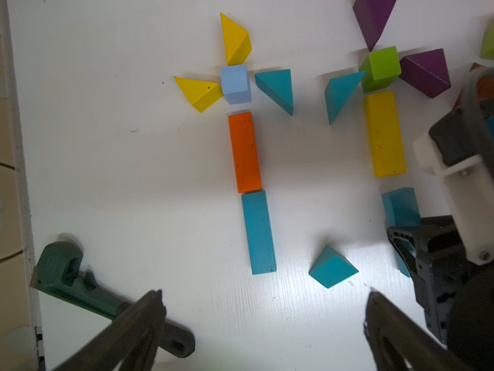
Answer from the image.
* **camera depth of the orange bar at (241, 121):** 9.9 inches
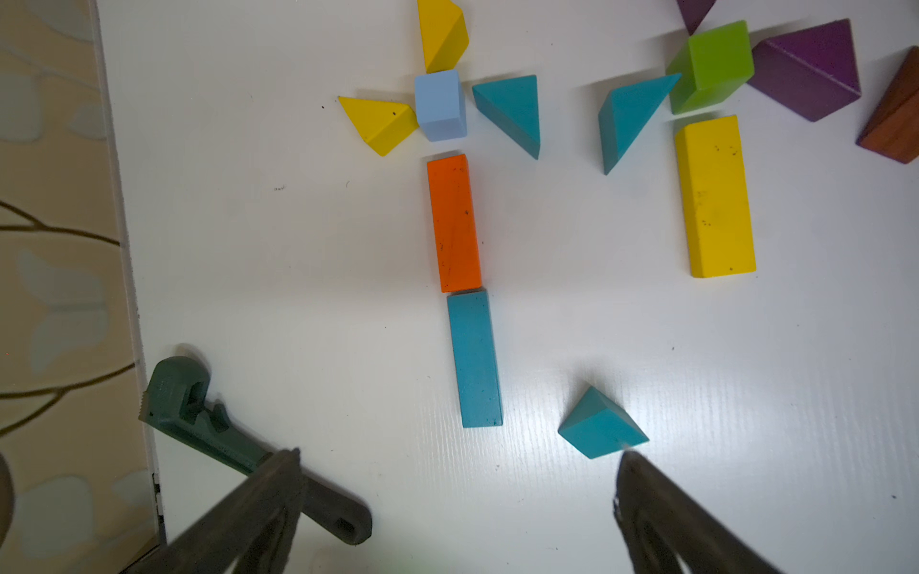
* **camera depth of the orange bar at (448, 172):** 8.9 inches
